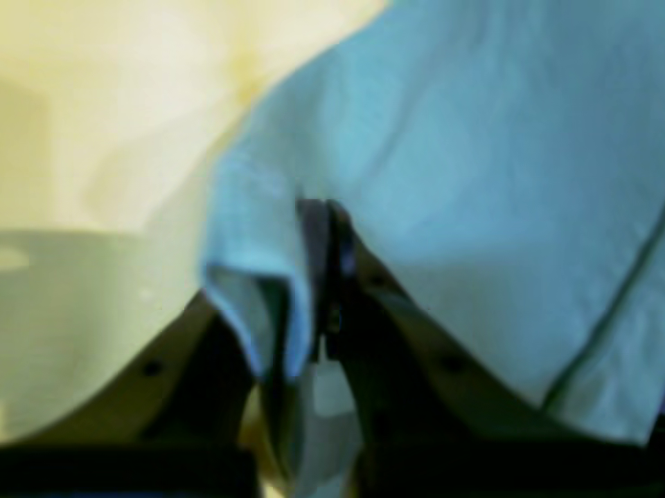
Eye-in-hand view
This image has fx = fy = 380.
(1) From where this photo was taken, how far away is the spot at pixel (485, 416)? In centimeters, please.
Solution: 5.7cm.
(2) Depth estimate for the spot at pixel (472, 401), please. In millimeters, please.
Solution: 59mm.
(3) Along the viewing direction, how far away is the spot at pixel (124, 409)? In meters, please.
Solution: 0.055m.
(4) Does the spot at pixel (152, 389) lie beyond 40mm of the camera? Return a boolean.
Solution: True
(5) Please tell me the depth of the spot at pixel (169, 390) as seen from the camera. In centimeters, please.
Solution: 5.9cm.
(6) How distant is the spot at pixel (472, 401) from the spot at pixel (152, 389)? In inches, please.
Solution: 2.0in.
